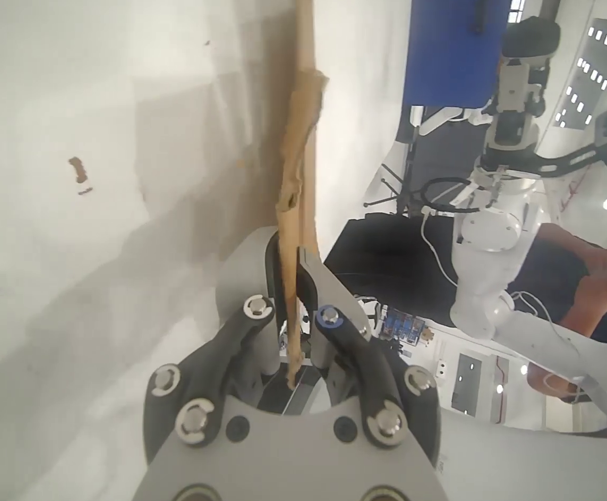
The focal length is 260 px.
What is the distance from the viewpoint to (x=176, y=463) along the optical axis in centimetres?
5.0

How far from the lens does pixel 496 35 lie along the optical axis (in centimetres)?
44.1

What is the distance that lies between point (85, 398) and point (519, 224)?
47.8cm

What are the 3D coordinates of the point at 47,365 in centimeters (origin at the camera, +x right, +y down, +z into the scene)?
(-9.1, 4.1, 8.1)

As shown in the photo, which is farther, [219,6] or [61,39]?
[219,6]

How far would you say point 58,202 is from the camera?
74 millimetres

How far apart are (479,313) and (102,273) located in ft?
2.140

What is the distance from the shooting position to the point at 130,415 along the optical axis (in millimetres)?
117

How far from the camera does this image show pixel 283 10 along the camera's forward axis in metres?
0.141

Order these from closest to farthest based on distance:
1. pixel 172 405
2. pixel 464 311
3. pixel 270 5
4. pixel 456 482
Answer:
pixel 172 405 → pixel 270 5 → pixel 456 482 → pixel 464 311

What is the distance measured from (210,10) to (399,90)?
0.421m

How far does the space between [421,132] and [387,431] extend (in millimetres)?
3627

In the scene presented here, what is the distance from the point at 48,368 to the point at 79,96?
0.093 meters

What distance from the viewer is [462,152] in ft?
10.260

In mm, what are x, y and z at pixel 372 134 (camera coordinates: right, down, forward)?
(95, -161, 356)

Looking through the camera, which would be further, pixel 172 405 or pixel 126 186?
pixel 126 186

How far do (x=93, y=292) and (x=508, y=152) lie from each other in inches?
15.52

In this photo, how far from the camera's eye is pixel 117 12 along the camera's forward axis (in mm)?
74

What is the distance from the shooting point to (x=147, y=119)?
0.093 meters

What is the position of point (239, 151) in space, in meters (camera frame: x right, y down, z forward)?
(-0.036, -0.055, 0.140)

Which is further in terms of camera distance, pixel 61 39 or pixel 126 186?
pixel 126 186

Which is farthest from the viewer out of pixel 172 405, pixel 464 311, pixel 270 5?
pixel 464 311

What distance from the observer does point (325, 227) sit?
292 millimetres
